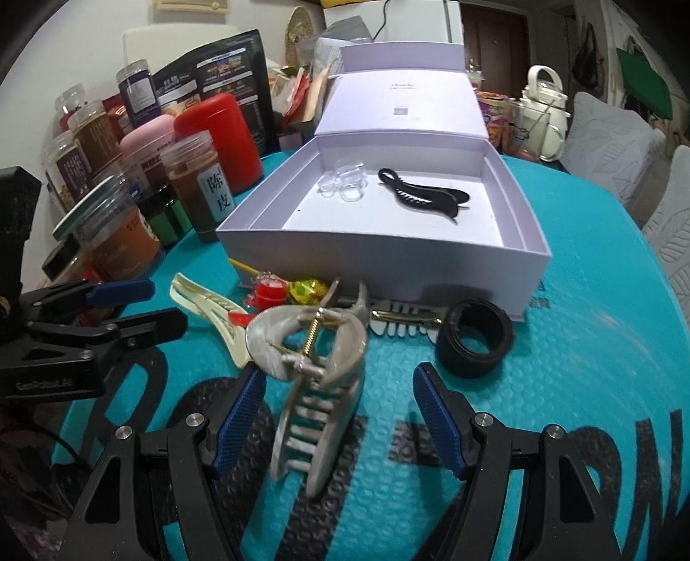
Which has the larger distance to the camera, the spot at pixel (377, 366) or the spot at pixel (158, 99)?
The spot at pixel (158, 99).
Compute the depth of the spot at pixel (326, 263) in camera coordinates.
Approx. 6.6 inches.
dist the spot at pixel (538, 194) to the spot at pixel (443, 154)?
Approx. 5.2 inches.
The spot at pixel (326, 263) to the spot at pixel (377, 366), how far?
Approx. 2.8 inches.
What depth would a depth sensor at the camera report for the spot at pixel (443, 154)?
Approx. 10.8 inches.
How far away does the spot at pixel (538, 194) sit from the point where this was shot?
Approx. 9.6 inches.
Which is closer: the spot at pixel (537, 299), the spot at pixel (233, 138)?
The spot at pixel (537, 299).
